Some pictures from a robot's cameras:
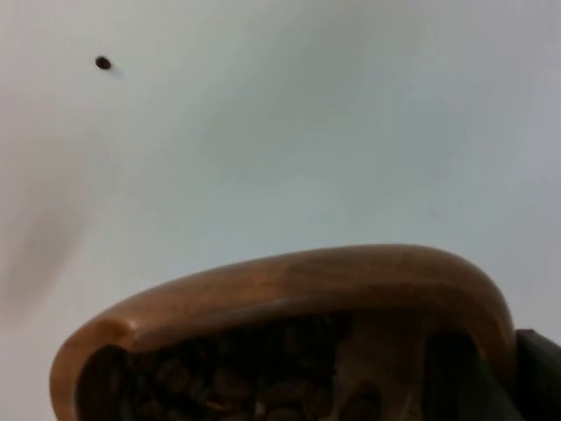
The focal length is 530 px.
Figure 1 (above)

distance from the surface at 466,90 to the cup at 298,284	32.1 cm.
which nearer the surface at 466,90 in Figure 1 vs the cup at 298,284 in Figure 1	The cup at 298,284 in Figure 1.
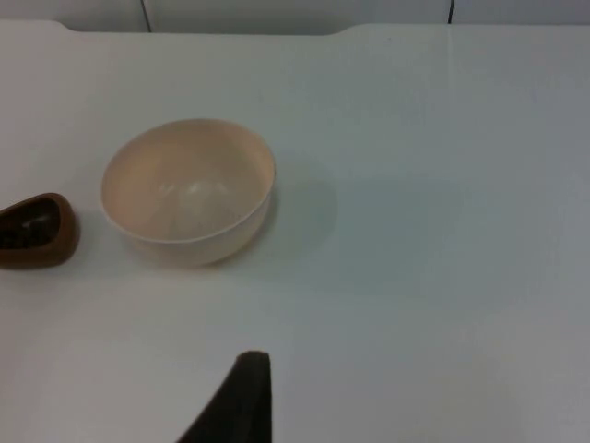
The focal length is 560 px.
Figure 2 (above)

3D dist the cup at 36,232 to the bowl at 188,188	14.1 cm.
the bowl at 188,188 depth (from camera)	54.3 cm.
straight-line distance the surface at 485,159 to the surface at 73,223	39.3 cm.
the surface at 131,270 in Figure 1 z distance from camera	36.8 cm.
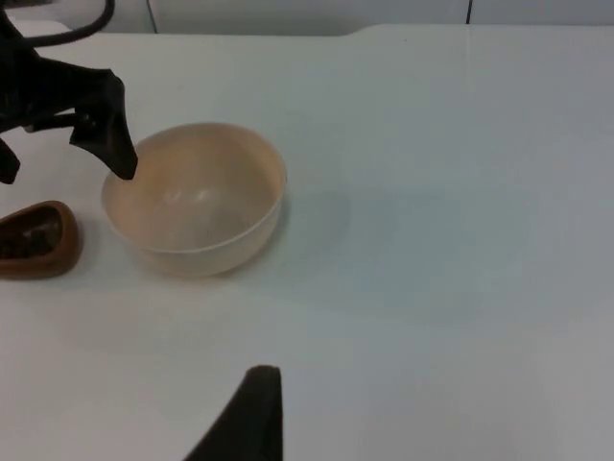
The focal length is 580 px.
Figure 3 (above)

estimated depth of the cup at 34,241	51.3 cm.
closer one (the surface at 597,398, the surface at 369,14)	The surface at 597,398.
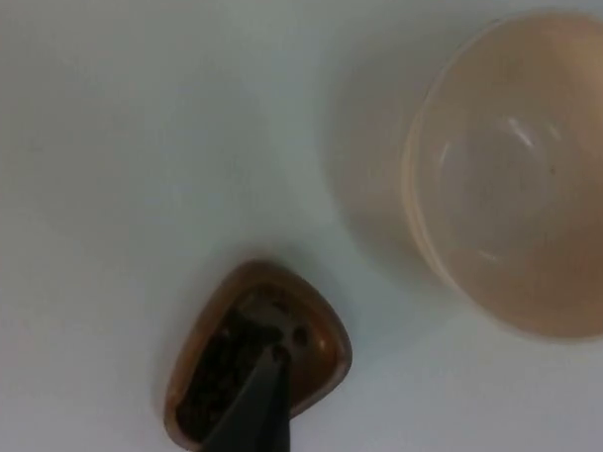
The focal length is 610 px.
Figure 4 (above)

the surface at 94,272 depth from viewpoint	28.9 cm.
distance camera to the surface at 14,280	28.3 cm.
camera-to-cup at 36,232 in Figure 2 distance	51.4 cm.
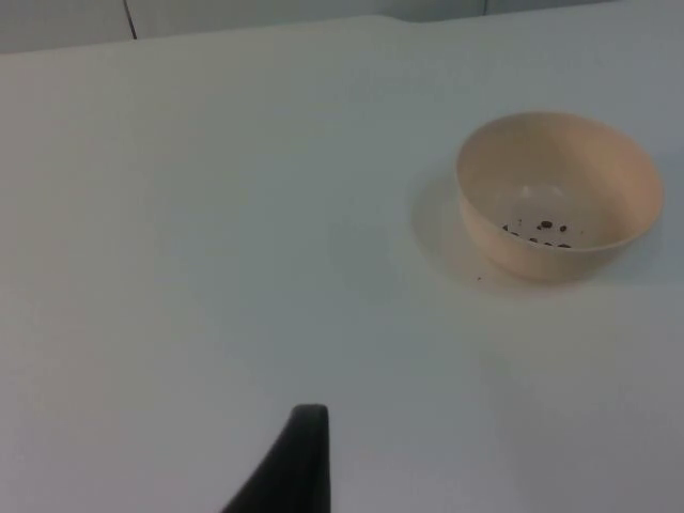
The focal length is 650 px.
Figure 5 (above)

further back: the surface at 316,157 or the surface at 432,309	The surface at 316,157.
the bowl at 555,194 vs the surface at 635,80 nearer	The bowl at 555,194.
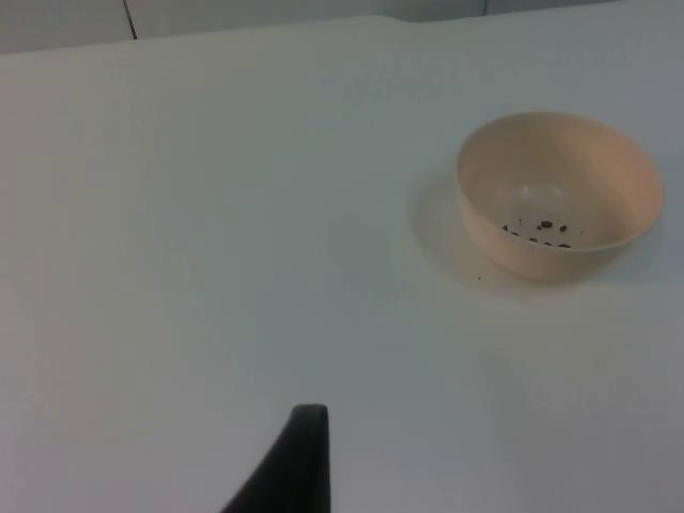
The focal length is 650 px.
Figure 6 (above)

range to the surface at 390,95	65.4 cm.
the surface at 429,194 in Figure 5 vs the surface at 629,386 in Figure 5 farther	The surface at 429,194 in Figure 5.
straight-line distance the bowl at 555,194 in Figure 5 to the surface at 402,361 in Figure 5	20.9 cm.
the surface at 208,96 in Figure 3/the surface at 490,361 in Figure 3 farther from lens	The surface at 208,96 in Figure 3.
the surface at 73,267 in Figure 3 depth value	50.4 cm.
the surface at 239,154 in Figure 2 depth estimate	51.0 cm.
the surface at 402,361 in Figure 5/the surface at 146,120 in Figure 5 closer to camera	The surface at 402,361 in Figure 5.
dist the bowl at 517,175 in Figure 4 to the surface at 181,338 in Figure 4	19.7 cm.
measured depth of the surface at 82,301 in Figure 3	48.1 cm.
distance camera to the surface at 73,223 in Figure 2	51.0 cm.
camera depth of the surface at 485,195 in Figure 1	38.2 cm.
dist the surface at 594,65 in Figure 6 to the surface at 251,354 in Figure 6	47.8 cm.
